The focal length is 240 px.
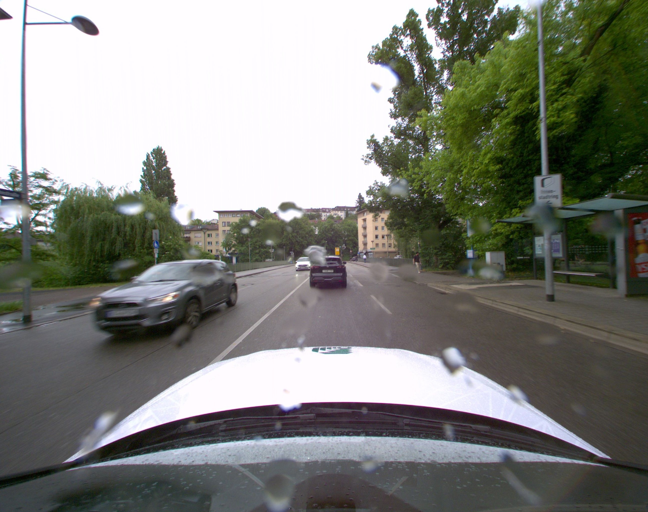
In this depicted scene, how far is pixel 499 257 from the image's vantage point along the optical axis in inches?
475

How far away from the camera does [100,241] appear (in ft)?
62.1

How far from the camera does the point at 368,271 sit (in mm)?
24008

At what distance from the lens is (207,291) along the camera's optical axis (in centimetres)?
642

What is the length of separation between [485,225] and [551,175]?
804 cm

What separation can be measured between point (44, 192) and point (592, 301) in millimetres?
31088

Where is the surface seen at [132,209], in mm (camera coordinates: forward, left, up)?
(19168, 15513, 3532)

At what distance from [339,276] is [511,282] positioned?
7313mm

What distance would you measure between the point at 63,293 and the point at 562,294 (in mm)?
23456

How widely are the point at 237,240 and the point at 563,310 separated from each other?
75407mm

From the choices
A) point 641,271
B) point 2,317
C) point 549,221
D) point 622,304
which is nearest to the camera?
point 622,304

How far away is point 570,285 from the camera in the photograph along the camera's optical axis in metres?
8.81

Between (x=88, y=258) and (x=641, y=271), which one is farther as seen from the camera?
(x=88, y=258)

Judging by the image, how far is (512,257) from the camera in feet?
41.4

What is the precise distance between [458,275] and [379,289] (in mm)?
7401

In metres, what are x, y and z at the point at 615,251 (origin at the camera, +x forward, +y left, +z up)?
(6.69, -7.92, 0.09)

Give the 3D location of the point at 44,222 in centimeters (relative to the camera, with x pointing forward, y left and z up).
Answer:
(2123, 2488, 280)

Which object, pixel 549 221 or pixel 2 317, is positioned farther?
pixel 549 221

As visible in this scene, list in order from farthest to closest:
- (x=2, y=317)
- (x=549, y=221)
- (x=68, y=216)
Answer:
1. (x=68, y=216)
2. (x=549, y=221)
3. (x=2, y=317)

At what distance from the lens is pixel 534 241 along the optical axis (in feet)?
36.3

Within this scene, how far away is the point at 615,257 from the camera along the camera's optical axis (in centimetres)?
669

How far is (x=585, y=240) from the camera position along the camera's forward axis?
10.00 meters

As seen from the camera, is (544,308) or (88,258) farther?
(88,258)
